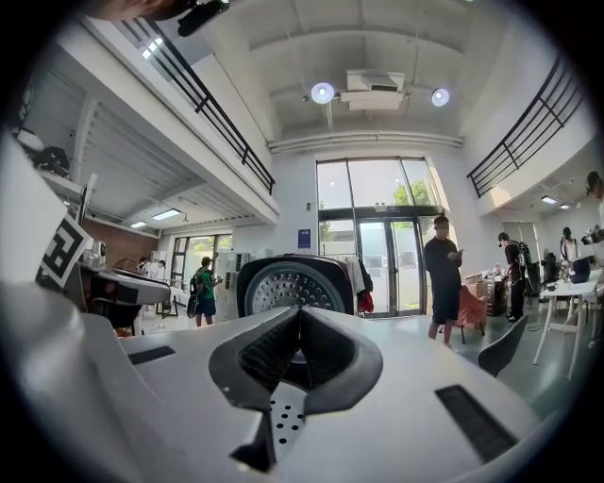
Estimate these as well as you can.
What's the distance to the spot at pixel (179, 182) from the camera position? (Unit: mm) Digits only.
2024
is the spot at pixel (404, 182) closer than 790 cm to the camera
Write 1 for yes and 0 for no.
1
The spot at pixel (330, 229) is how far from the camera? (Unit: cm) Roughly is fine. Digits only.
346
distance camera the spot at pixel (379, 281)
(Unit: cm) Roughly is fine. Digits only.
297
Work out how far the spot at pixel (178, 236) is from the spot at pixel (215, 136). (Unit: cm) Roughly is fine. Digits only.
503
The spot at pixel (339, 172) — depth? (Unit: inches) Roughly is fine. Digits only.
149
